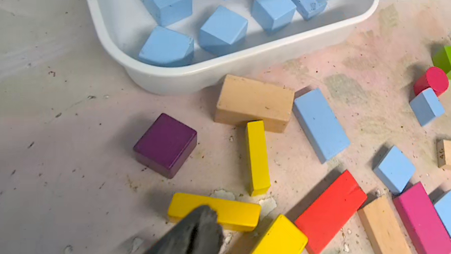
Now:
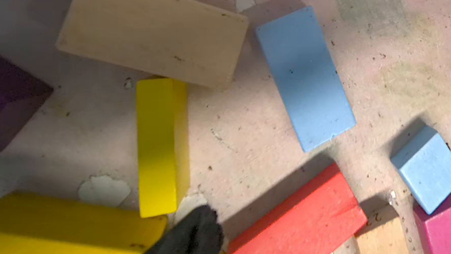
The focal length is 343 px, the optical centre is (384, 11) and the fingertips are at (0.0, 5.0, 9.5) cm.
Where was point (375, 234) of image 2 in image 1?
[373, 204]
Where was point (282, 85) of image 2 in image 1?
[310, 127]
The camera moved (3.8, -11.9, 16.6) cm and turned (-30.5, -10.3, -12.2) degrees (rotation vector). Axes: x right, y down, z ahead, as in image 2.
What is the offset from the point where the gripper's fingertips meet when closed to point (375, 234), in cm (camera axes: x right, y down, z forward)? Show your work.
Match in image 1: (373, 204)
Lens distortion: small
Corrected for the turn = (373, 204) rotated by (30.5, 10.3, 12.2) degrees = (416, 6)
Shift in y = 6 - 234 = -228 px
Pixels from centre = 6 - 11 = -5 px
Depth = (focal length * move down - pixels from centre * move ahead) / shift = (343 * (-11.9) - (-5) * 16.6) / (-228) = (-4081.7 - (-83)) / (-228) = -3998.7 / (-228) = 17.5 cm
Right of the camera: about -0.4 cm
Down from the camera: about 10.5 cm
From the fingertips = (right, down, depth) - fingertips = (-0.4, 10.5, 17.5) - (0.0, 5.0, 9.5) = (-0.4, 5.5, 8.0) cm
Would closing now pinch that exact spot? no
